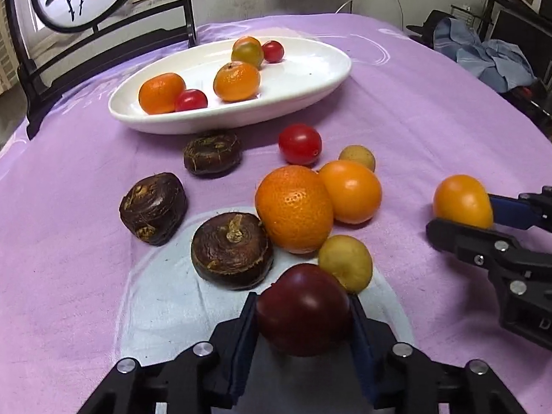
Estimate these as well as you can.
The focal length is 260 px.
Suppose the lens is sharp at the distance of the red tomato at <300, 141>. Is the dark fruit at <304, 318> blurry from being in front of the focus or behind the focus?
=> in front of the focus
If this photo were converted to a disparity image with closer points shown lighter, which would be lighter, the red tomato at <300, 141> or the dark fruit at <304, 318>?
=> the dark fruit
